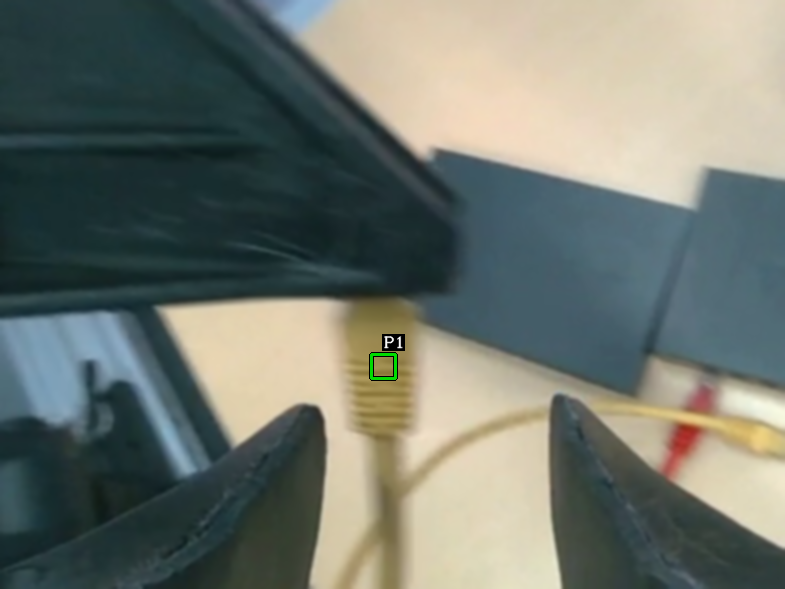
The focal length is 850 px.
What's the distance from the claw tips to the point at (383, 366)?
13 mm

